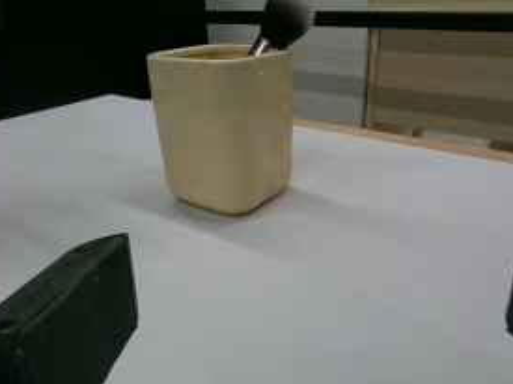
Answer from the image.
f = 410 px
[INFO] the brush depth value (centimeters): 27.7
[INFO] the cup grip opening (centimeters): 9.8
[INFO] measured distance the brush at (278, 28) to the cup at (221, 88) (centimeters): 6.8
